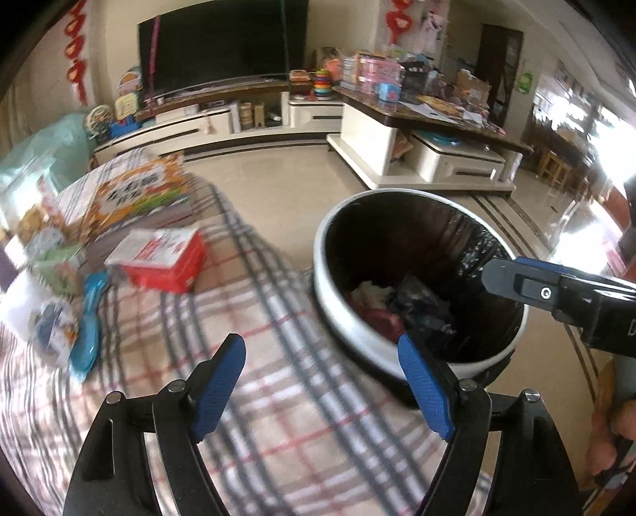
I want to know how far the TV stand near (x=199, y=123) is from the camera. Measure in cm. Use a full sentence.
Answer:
The distance between the lens and the TV stand near (x=199, y=123) is 126.7 cm.
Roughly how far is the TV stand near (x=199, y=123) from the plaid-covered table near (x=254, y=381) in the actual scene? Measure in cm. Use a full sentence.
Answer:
A straight line from the TV stand near (x=199, y=123) to the plaid-covered table near (x=254, y=381) would be 173.6 cm long.
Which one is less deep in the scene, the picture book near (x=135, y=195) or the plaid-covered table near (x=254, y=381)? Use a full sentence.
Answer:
The nearer to the camera, of the picture book near (x=135, y=195) and the plaid-covered table near (x=254, y=381), is the plaid-covered table.
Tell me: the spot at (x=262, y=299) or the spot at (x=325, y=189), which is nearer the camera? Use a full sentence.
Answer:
The nearer to the camera, of the spot at (x=262, y=299) and the spot at (x=325, y=189), is the spot at (x=262, y=299).
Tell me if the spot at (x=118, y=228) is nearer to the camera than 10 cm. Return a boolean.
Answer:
False
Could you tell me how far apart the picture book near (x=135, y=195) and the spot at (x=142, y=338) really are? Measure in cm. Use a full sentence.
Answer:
The distance of the picture book near (x=135, y=195) from the spot at (x=142, y=338) is about 20.4 cm.
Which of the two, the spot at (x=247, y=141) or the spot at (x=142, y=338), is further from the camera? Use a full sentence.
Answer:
Seen from the camera, of the spot at (x=247, y=141) and the spot at (x=142, y=338) the further one is the spot at (x=247, y=141).
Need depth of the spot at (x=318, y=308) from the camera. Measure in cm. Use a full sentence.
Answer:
Measured from the camera, the spot at (x=318, y=308) is 17.9 cm away.
